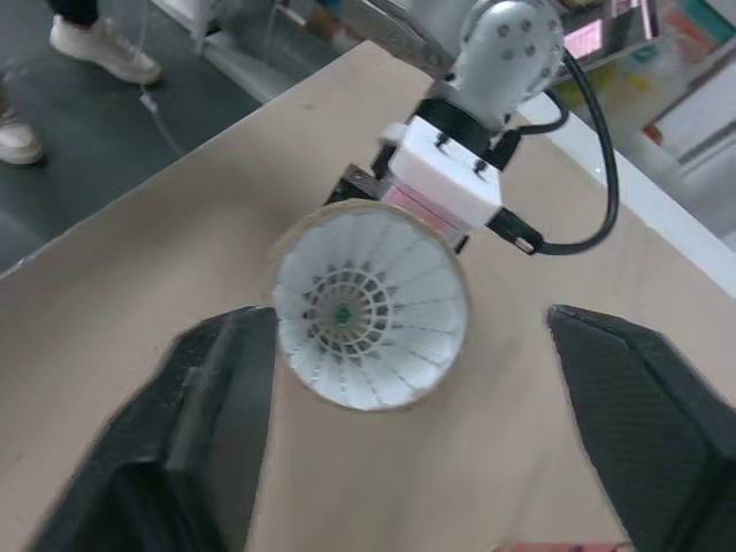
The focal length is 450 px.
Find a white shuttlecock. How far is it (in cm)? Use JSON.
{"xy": [366, 306], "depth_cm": 17.1}
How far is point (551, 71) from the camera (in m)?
0.229
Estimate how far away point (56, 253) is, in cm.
22.8
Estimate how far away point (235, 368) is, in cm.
6.8
